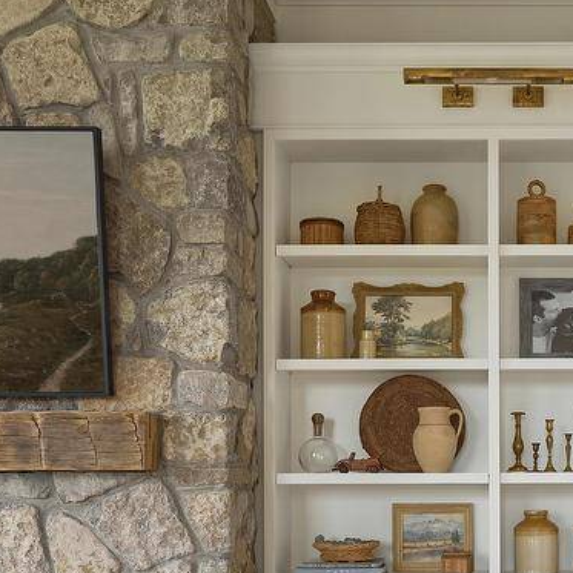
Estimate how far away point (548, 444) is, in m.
3.791
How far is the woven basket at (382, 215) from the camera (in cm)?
370.9
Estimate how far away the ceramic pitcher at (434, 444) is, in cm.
368.2
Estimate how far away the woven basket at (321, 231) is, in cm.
372.7
